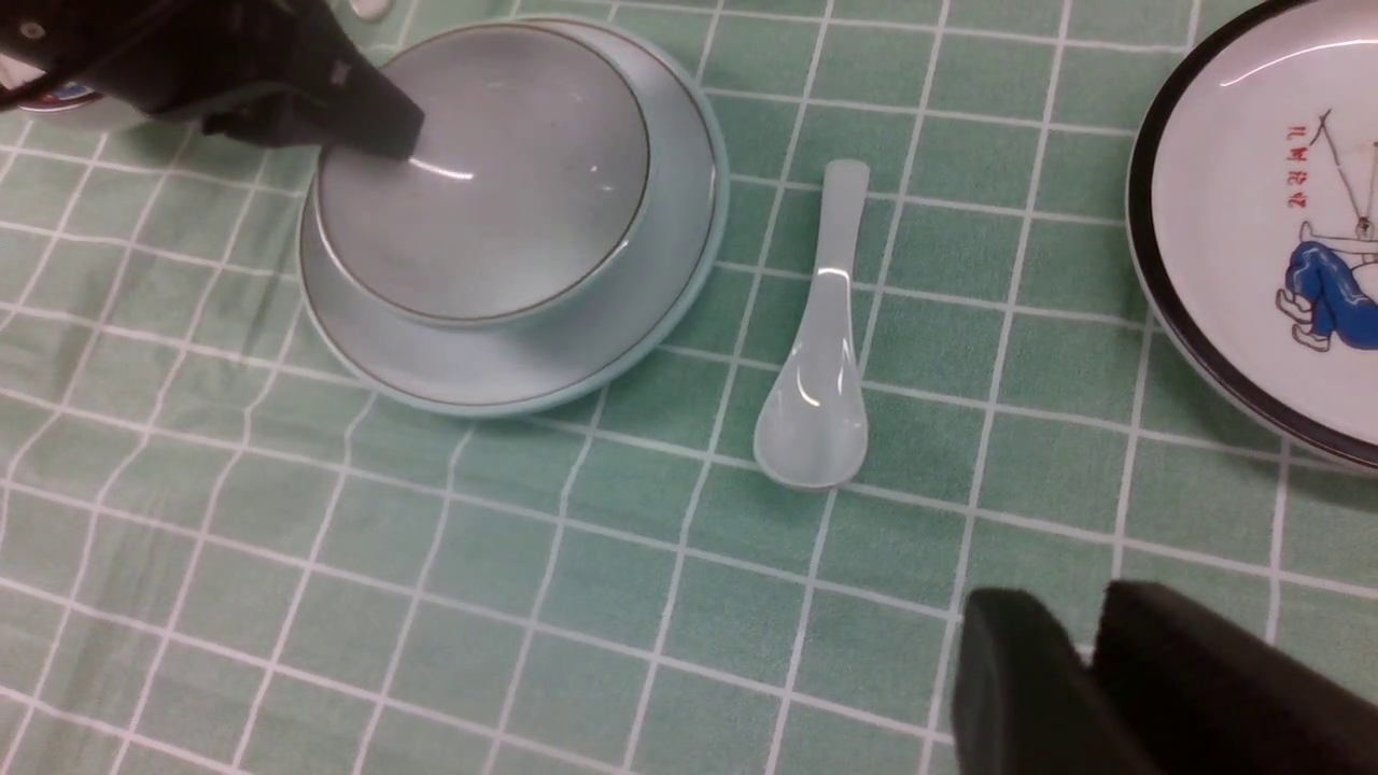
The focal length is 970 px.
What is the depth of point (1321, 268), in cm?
34.0
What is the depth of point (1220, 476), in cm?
33.0
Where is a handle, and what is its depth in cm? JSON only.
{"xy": [848, 173], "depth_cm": 38.3}
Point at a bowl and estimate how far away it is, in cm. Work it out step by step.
Pixel: (480, 229)
Endpoints: (344, 272), (631, 79)
Size in the image = √((631 - 344)² + (272 - 79)²) = 346 px
Physical size ≈ 12.6 cm
Depth = focal length · physical size / size in the image = 970 · 12.6 / 346 = 35.3 cm
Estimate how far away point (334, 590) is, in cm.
37.4
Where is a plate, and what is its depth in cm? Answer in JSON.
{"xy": [1251, 206], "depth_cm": 35.1}
